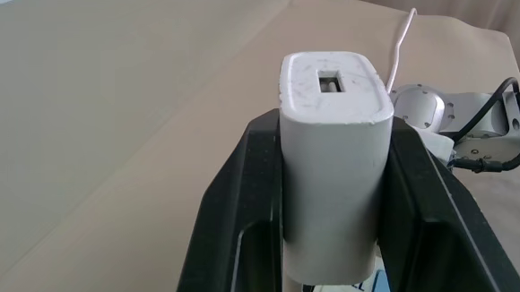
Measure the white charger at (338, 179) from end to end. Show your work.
True size: about 5.5 cm
Edge pixels: (335, 51), (341, 284)
Apparent size = sqrt((341 - 335)^2 + (284 - 51)^2) = 233 px
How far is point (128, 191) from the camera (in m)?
0.32
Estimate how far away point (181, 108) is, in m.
0.42
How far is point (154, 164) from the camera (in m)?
0.35
